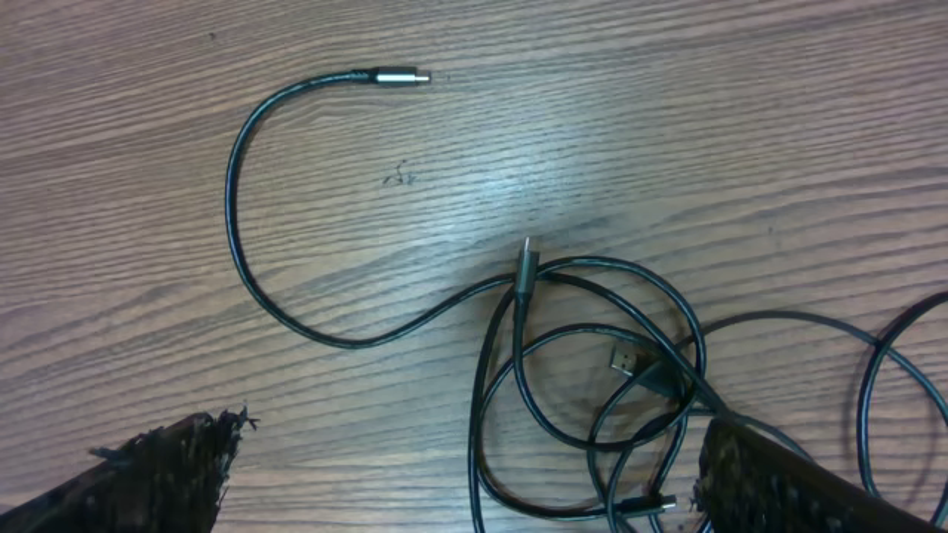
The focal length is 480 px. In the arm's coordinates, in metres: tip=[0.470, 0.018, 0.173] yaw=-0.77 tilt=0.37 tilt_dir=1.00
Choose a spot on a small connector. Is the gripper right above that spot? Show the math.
Small connector: at (393, 76)
Spot straight below the gripper: (496, 306)
Error right in the image ~ -0.057 m
Error up in the image ~ 0.127 m
Image right, in the arm's axes = (cos(yaw), sin(yaw)) = (cos(-0.77), sin(-0.77)) = (0.718, -0.696)
Image up, in the arm's axes = (-sin(yaw), cos(yaw)) = (0.696, 0.718)
Move = error right * image right + error up * image up = -0.057 * (0.718, -0.696) + 0.127 * (0.696, 0.718) = (0.047, 0.131) m
Target = tip + move = (0.470, 0.018) + (0.047, 0.131) = (0.517, 0.149) m
Distance to move = sqrt(0.047**2 + 0.131**2) = 0.139 m
Lined up (within 0.02 m)? 0.139 >= 0.02, so no
